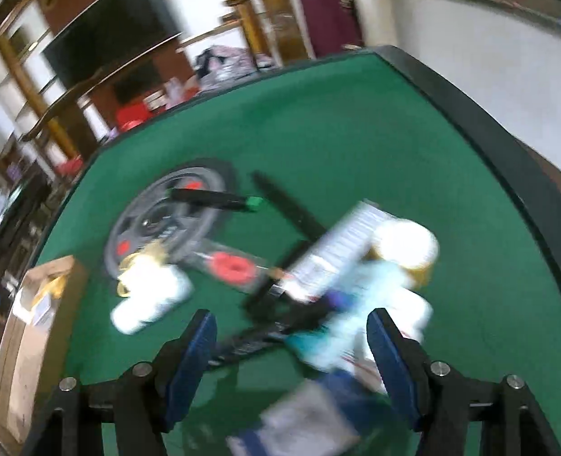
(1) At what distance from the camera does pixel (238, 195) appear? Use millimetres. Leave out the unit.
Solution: 298
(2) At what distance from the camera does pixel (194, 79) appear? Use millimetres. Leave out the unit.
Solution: 1826
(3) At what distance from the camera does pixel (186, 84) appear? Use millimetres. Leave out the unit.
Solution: 1837
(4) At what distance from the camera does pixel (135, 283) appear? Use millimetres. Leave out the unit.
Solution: 235
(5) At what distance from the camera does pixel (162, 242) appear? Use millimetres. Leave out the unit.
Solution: 298
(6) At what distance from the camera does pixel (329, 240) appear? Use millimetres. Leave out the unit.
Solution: 195
